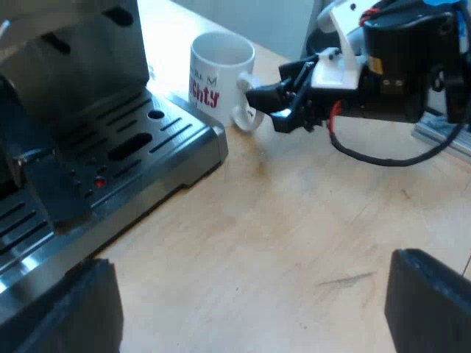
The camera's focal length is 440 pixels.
Width across the mug at <223, 55>, please.
Options: 1 inch | 4 inches | 2 inches
Answer: 4 inches
i need the depth for the mug at <223, 55>
Options: 48 inches | 23 inches
Answer: 23 inches
depth of the espresso machine at <97, 148>
Options: 18 inches | 11 inches | 6 inches | 4 inches
Answer: 18 inches
